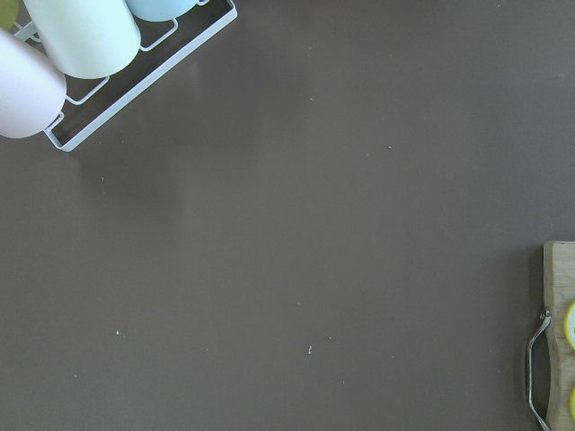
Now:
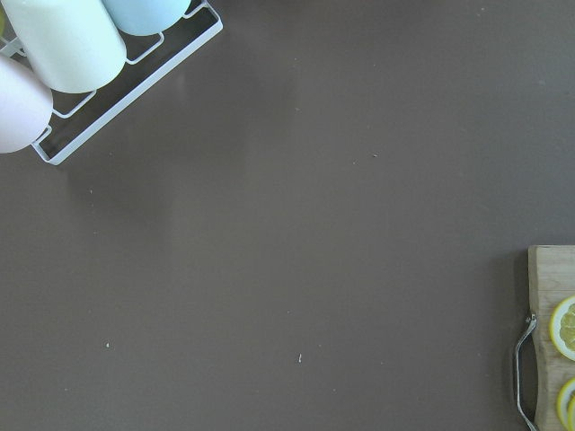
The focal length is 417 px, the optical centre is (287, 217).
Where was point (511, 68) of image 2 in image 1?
[531, 60]
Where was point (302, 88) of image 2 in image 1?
[316, 77]
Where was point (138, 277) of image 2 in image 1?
[149, 265]
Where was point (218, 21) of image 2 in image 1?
[233, 8]
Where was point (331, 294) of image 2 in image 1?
[343, 286]
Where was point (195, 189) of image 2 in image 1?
[207, 178]
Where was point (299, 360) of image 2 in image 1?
[309, 352]
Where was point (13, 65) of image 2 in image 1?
[28, 49]
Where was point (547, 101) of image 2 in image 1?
[567, 94]
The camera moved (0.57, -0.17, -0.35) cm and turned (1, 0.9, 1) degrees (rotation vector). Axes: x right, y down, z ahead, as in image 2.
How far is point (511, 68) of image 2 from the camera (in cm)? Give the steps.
Same point in image 1: (531, 60)
Lens distortion: small
With the camera's turn undone = (531, 60) rotated by (-1, -0.9, -1) degrees = (518, 66)
Parallax in x = 518 - 511 = 7 px, too small to triangulate
Depth by eye ≈ 41.0 cm
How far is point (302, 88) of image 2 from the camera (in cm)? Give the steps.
Same point in image 1: (316, 77)
Lens distortion: small
With the camera's turn undone = (316, 77) rotated by (-1, -0.9, -1) degrees = (307, 85)
Parallax in x = 307 - 302 = 5 px, too small to triangulate
Depth by eye ≈ 42.1 cm
